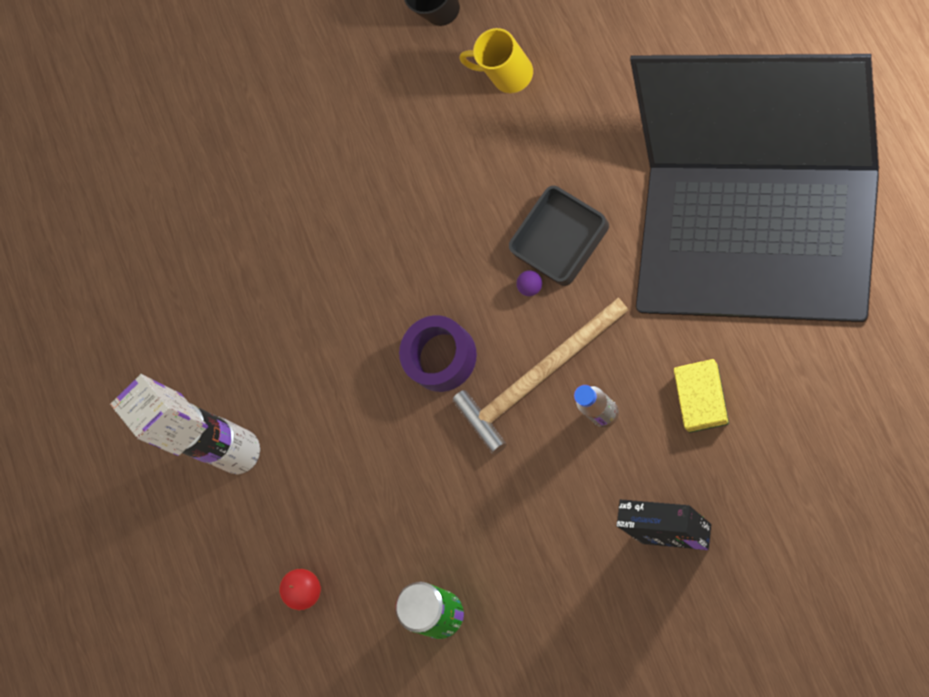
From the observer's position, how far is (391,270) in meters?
2.982

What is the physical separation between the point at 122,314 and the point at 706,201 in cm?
101.0

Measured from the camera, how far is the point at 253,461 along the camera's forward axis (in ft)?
9.704

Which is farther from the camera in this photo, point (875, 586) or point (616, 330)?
point (616, 330)

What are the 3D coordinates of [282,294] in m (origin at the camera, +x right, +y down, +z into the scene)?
(-0.300, -0.089, 3.032)

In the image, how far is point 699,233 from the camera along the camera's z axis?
9.255 feet

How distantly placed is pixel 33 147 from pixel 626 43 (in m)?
1.078

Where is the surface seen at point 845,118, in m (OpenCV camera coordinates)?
(0.559, -0.338, 2.701)

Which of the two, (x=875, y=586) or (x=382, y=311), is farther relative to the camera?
(x=382, y=311)

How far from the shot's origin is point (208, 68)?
3.186 metres

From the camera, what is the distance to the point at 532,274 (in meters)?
2.866

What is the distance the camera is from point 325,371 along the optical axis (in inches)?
117.08

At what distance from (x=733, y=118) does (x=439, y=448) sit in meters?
0.680

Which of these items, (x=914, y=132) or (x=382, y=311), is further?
(x=382, y=311)

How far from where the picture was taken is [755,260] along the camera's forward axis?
278.4 cm

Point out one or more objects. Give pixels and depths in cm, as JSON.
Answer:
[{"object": "hammer", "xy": [532, 378], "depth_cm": 283.4}, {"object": "tray", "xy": [559, 235], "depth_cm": 290.3}]

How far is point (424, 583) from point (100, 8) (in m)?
1.258

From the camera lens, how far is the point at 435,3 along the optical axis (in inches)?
121.02
